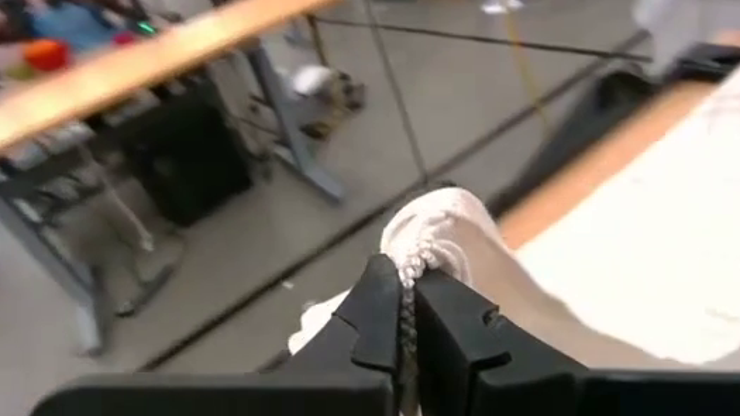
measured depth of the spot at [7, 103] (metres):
1.91
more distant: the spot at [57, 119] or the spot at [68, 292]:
spot at [68, 292]
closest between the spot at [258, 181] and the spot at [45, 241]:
spot at [45, 241]
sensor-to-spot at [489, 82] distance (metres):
2.93
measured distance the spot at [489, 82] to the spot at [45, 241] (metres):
2.60
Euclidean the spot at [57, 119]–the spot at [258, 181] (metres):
1.26
